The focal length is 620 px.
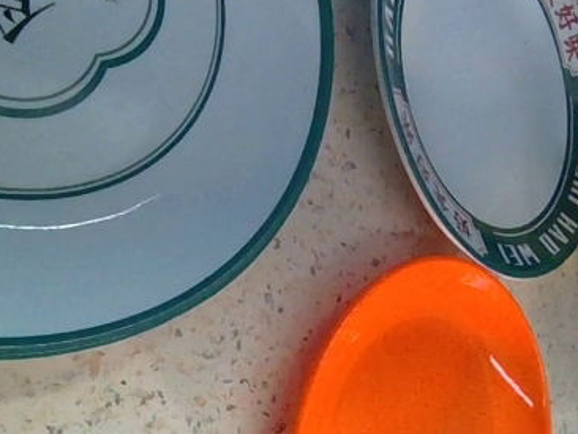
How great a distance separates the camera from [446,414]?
23.8 centimetres

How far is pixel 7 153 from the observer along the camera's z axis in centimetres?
14.7

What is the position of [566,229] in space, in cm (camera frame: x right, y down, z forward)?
(13.6, 0.6, 29.2)

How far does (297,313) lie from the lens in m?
0.202

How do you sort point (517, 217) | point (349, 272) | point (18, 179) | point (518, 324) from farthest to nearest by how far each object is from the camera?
point (517, 217) > point (518, 324) > point (349, 272) > point (18, 179)

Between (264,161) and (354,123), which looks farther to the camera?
(354,123)

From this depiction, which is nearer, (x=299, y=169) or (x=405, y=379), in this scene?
(x=299, y=169)

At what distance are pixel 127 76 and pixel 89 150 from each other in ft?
0.076

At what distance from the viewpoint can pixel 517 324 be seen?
24.9 cm

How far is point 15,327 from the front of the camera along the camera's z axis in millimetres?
132

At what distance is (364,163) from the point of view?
230 mm

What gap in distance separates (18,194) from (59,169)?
0.038 feet

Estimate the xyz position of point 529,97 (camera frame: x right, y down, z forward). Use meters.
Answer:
(0.119, -0.059, 0.301)

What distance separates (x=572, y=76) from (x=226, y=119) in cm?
22.2

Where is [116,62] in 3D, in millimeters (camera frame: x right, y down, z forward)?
(-44, -40, 166)

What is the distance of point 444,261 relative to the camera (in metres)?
0.219

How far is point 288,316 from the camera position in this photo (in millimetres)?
199

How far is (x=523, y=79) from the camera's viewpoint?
299 mm

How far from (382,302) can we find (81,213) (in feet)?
0.333

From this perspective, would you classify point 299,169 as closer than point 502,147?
Yes

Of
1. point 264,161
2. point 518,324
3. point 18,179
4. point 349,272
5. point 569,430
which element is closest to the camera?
point 18,179

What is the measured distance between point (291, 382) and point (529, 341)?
117 millimetres

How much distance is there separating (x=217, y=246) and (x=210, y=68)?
0.175 feet
